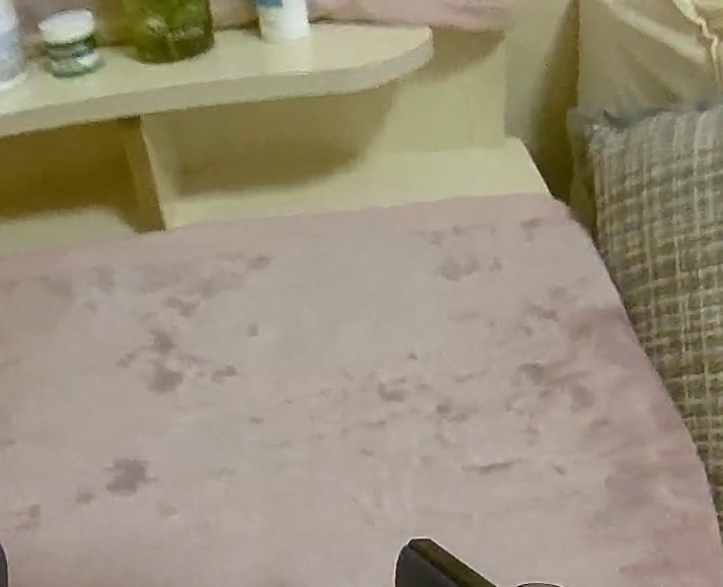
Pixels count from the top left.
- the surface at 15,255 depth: 41.8 centimetres
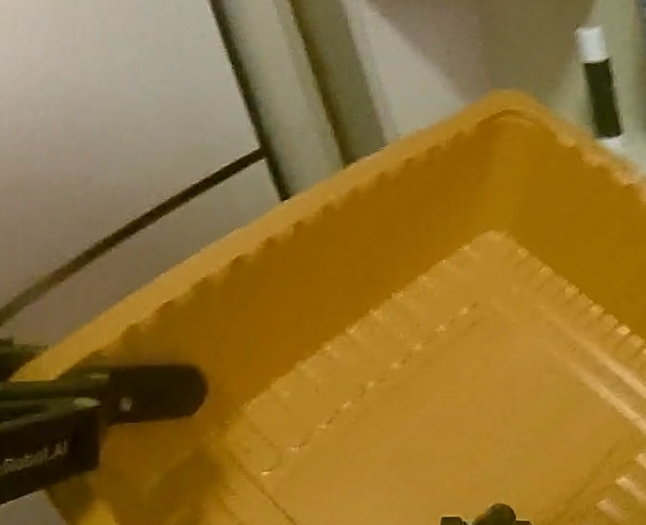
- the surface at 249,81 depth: 59.3 centimetres
